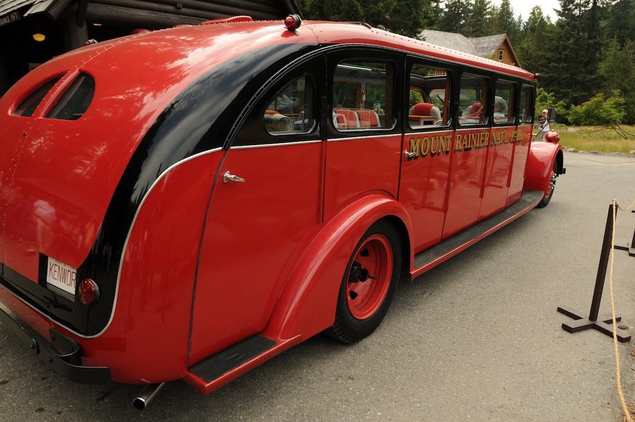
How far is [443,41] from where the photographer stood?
4044cm

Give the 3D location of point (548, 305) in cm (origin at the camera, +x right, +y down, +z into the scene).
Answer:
(209, 85, 396)

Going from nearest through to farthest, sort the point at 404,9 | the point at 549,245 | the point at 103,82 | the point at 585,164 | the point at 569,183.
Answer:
the point at 103,82, the point at 549,245, the point at 569,183, the point at 585,164, the point at 404,9

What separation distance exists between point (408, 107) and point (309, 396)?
2.23m

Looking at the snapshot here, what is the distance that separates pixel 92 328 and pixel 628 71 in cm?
5323

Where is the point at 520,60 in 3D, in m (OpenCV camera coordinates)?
(24.52, -18.12, 52.97)

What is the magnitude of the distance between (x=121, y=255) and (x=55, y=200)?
1.79 ft

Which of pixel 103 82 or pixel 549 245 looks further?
pixel 549 245

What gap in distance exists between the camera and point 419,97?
4652 mm

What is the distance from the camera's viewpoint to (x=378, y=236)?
3.27m

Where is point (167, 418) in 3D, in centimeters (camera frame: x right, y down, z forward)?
(-83, 114, 241)

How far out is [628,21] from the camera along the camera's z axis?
206 feet

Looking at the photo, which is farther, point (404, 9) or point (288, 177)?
point (404, 9)

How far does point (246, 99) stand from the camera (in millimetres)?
2209

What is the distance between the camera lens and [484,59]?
4.70 m

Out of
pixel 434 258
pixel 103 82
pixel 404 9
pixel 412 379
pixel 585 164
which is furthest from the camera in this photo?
pixel 404 9

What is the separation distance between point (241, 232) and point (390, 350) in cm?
158

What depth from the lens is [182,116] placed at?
2.03m

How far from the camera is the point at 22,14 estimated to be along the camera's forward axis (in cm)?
593

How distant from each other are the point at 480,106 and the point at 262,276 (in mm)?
3410

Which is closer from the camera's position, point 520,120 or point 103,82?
point 103,82

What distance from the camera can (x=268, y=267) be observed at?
96.1 inches

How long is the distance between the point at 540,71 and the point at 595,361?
167 ft
